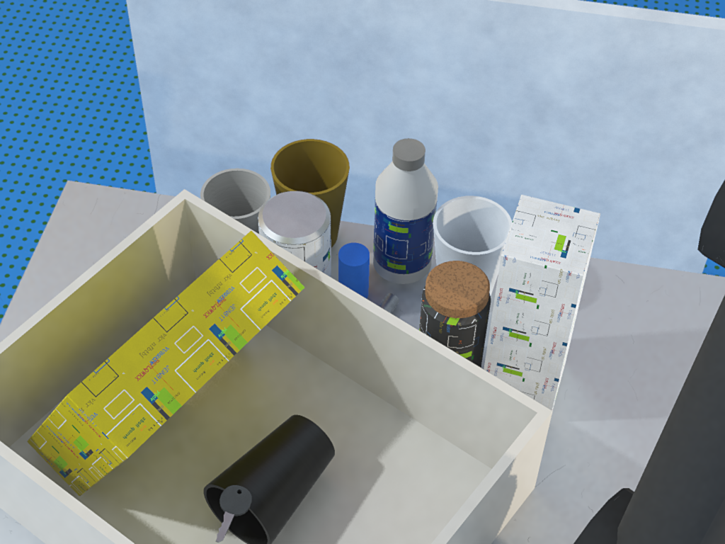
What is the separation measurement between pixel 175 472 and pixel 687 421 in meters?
0.487

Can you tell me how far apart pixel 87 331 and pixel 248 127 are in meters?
0.529

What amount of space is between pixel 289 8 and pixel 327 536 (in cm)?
64.5

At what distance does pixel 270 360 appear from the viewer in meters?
1.185

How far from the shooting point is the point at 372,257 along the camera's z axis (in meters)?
1.275

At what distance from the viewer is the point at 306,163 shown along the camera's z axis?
49.55 inches

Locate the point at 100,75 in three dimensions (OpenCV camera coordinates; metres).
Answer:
(-0.567, -0.425, 2.722)

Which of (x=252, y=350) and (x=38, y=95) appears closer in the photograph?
(x=252, y=350)

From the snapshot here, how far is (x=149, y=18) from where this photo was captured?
1.488 meters

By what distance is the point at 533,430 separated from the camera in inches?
39.41

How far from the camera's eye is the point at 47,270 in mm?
1257

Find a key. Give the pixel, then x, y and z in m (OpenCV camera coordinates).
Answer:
(233, 506), at (-0.103, 0.186, 1.000)

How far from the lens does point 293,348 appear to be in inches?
47.05

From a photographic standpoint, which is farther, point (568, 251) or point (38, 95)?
point (38, 95)

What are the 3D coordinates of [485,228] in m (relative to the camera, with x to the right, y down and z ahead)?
(0.119, -0.042, 1.214)

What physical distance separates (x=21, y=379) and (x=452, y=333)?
0.373m

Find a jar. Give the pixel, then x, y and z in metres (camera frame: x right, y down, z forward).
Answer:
(457,308), at (0.080, 0.031, 1.062)

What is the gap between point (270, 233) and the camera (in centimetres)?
113.1

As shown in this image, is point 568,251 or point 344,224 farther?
point 344,224
